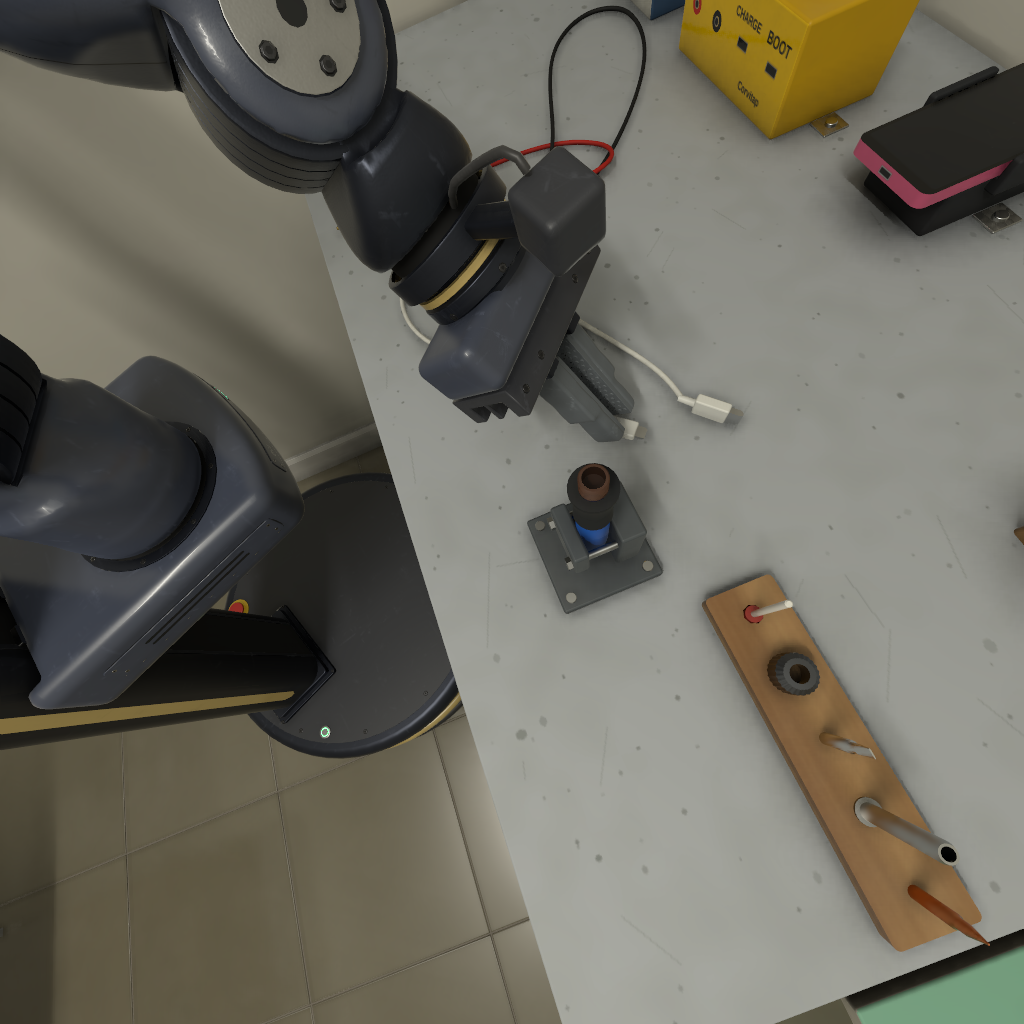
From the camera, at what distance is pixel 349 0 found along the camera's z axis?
0.139 meters

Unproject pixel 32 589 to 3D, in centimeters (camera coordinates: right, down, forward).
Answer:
(-47.5, 7.7, 43.8)

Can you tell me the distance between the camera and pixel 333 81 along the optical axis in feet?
0.472

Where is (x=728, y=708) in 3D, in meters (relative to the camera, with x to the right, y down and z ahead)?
(0.129, 0.117, 0.264)

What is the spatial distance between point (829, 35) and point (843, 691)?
47.6 centimetres

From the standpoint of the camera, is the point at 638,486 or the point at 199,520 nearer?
the point at 638,486

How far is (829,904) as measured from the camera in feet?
0.750

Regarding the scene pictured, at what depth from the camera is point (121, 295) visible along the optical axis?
2.381ft

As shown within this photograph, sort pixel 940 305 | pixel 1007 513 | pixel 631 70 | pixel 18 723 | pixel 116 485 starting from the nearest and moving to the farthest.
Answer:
pixel 1007 513, pixel 940 305, pixel 116 485, pixel 18 723, pixel 631 70

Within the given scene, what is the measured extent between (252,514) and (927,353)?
1.887ft

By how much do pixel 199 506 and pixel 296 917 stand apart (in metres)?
1.048

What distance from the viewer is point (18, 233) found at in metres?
0.612

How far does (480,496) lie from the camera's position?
33.5 cm

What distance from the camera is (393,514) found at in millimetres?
952

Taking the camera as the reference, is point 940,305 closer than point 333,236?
Yes

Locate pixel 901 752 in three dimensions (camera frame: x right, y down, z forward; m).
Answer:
(0.215, 0.132, 0.244)

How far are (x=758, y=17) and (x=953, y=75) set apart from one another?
0.190 meters

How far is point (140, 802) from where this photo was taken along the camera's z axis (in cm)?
109.9

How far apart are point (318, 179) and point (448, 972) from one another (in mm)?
1278

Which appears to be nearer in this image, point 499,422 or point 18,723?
point 499,422

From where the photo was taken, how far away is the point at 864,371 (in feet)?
1.039

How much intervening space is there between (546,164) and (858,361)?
0.981 ft

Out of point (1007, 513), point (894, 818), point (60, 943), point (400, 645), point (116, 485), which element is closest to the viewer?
point (894, 818)
